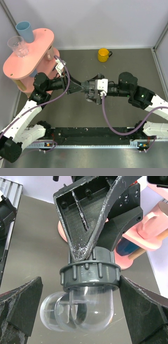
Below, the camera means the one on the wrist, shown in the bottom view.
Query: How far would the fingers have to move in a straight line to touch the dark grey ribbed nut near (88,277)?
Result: 0.025 metres
